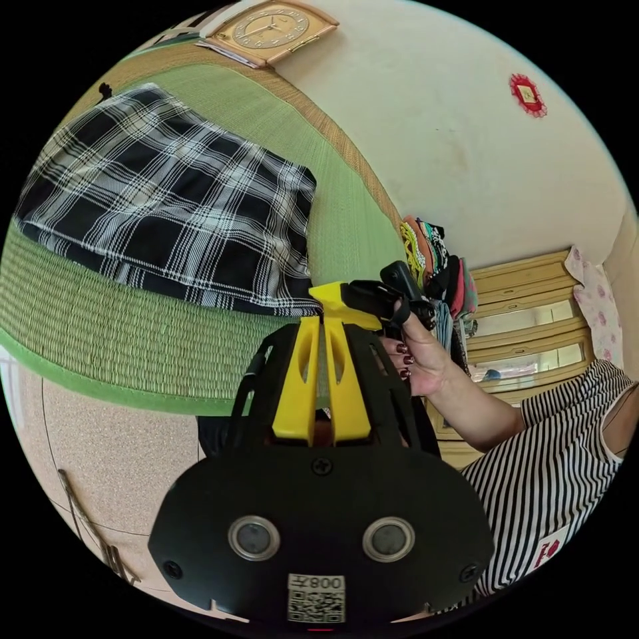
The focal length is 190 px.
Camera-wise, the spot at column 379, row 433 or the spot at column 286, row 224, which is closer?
Between the spot at column 379, row 433 and the spot at column 286, row 224, the lens is nearest to the spot at column 379, row 433.
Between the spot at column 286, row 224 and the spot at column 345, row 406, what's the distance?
The spot at column 286, row 224 and the spot at column 345, row 406 sit about 259 millimeters from each other.
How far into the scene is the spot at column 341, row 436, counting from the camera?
Seen from the camera, the spot at column 341, row 436 lies at a depth of 61 millimeters.
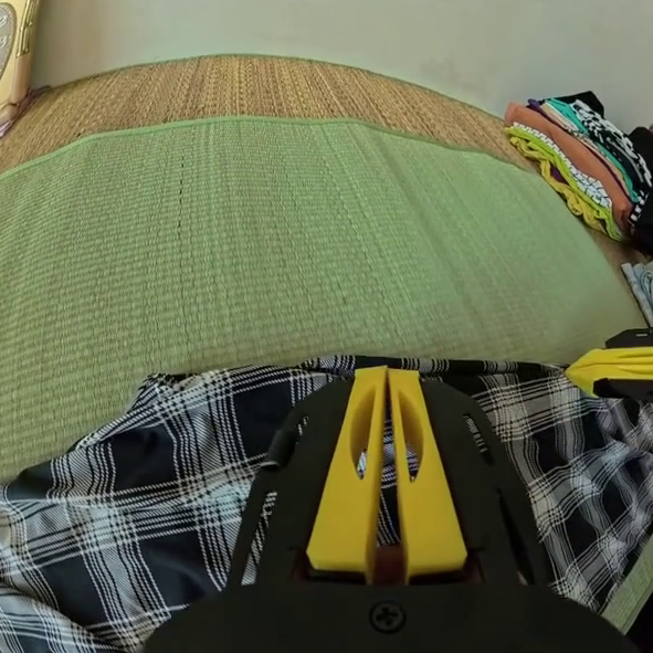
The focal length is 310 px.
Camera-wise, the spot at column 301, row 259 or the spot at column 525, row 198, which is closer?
Between the spot at column 301, row 259 and the spot at column 525, row 198, the lens is nearest to the spot at column 301, row 259.
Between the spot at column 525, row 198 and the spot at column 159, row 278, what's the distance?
The spot at column 525, row 198 and the spot at column 159, row 278 sit about 590 millimeters from each other.
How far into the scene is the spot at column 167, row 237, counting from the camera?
Seen from the camera, the spot at column 167, row 237 lies at a depth of 273 millimeters.
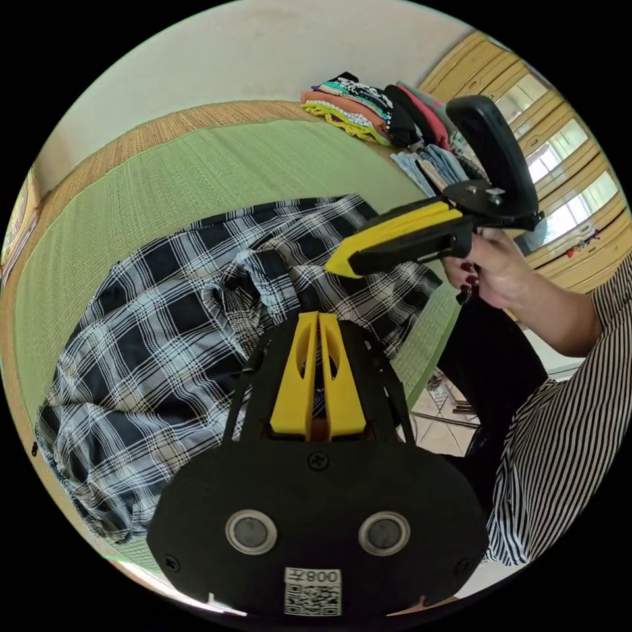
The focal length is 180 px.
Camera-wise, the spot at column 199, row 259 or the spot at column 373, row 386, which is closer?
Between the spot at column 199, row 259 and the spot at column 373, row 386, the lens is nearest to the spot at column 373, row 386.
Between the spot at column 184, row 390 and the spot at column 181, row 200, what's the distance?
The spot at column 184, row 390 and the spot at column 181, row 200 sit about 304 millimeters from each other.
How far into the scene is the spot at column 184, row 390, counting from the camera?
Seen from the camera, the spot at column 184, row 390 lies at a depth of 165 millimeters.
